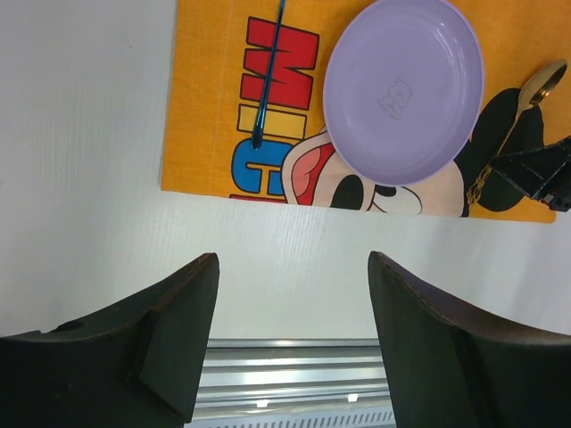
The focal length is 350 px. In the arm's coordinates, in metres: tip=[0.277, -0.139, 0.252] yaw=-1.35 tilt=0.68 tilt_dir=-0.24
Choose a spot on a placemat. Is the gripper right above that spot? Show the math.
Placemat: at (223, 39)
Where the gripper would land: (220, 177)
Offset right in the picture ≈ 0.011 m
Offset up in the picture ≈ 0.131 m
Picture right, in the arm's axes = (cos(yaw), sin(yaw)) = (cos(-1.35), sin(-1.35)) = (0.219, -0.976)
Picture up, in the arm's axes = (-sin(yaw), cos(yaw)) = (0.976, 0.219)
Move = offset right × picture right + offset up × picture up = 0.011 × (0.219, -0.976) + 0.131 × (0.976, 0.219) = (0.130, 0.018) m
Target = tip + move = (0.277, -0.139) + (0.130, 0.018) = (0.407, -0.121) m
Distance to move = √(0.130² + 0.018²) = 0.131 m
Lined up (within 0.02 m)? 0.131 ≥ 0.02, so no
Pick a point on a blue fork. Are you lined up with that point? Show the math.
Blue fork: at (260, 118)
Where the gripper would land: (220, 177)
Offset right in the picture ≈ 0.045 m
Offset up in the picture ≈ 0.059 m
Picture right, in the arm's axes = (cos(yaw), sin(yaw)) = (cos(-1.35), sin(-1.35)) = (0.219, -0.976)
Picture up, in the arm's axes = (-sin(yaw), cos(yaw)) = (0.976, 0.219)
Move = offset right × picture right + offset up × picture up = 0.045 × (0.219, -0.976) + 0.059 × (0.976, 0.219) = (0.067, -0.031) m
Target = tip + move = (0.277, -0.139) + (0.067, -0.031) = (0.344, -0.170) m
Distance to move = √(0.067² + (-0.031)²) = 0.074 m
Lined up (within 0.02 m)? 0.074 ≥ 0.02, so no
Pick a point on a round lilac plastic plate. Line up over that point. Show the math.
Round lilac plastic plate: at (403, 91)
Where the gripper would land: (220, 177)
Offset right in the picture ≈ 0.211 m
Offset up in the picture ≈ 0.087 m
Picture right, in the arm's axes = (cos(yaw), sin(yaw)) = (cos(-1.35), sin(-1.35)) = (0.219, -0.976)
Picture up, in the arm's axes = (-sin(yaw), cos(yaw)) = (0.976, 0.219)
Move = offset right × picture right + offset up × picture up = 0.211 × (0.219, -0.976) + 0.087 × (0.976, 0.219) = (0.131, -0.187) m
Target = tip + move = (0.277, -0.139) + (0.131, -0.187) = (0.408, -0.326) m
Distance to move = √(0.131² + (-0.187)²) = 0.228 m
Lined up before the move (within 0.02 m)? 0.228 ≥ 0.02, so no
